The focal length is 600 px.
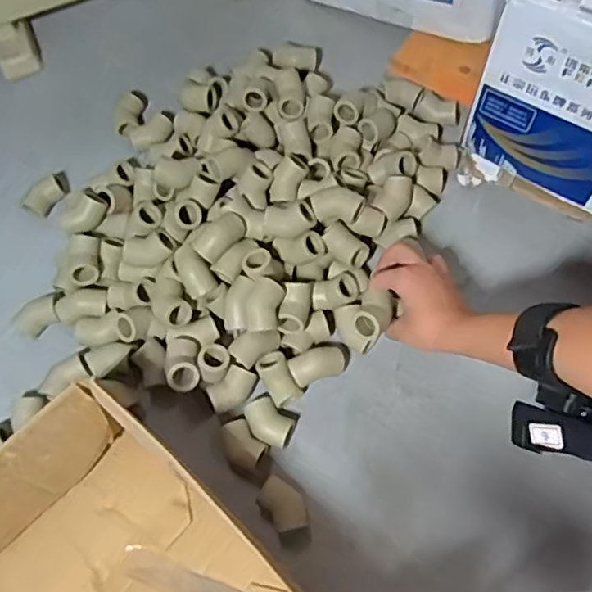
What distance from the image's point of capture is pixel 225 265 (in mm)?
555

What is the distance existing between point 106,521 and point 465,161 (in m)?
0.489

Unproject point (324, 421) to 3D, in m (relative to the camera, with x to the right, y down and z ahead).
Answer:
(0.026, 0.116, 0.548)

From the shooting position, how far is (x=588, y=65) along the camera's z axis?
442 mm

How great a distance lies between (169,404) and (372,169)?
30.7 centimetres

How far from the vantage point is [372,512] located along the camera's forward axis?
519 millimetres

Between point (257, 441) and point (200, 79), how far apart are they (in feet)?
1.320

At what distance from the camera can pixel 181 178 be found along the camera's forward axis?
583mm

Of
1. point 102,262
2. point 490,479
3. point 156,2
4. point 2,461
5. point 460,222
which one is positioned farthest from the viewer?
point 156,2

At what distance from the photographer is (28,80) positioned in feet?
2.258

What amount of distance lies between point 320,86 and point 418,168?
15.1cm

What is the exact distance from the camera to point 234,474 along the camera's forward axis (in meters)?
0.529

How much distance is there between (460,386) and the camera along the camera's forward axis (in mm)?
553

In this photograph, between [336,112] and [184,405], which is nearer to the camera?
[184,405]

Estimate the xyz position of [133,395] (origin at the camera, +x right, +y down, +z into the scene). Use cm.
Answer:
(-14.9, 9.1, 55.1)

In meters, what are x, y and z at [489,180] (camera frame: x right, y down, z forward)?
(0.199, -0.119, 0.607)

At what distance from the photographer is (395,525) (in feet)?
1.683

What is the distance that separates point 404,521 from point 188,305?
0.270 metres

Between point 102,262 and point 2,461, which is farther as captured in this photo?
point 102,262

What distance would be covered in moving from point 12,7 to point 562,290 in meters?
0.657

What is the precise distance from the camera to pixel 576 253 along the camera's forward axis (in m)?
0.610

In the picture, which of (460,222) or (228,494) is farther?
(460,222)

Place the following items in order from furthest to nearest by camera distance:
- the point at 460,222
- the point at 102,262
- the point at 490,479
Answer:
1. the point at 460,222
2. the point at 102,262
3. the point at 490,479
